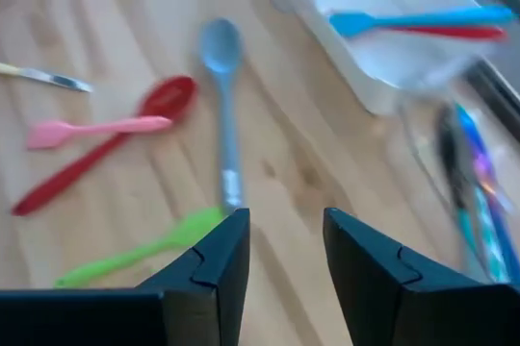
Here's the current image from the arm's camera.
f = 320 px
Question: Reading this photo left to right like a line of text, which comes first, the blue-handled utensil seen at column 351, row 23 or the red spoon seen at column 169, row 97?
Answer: the red spoon

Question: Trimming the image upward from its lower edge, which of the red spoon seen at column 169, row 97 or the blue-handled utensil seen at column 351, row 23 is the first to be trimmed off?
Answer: the red spoon

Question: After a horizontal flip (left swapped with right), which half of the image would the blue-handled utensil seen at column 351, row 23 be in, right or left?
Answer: left

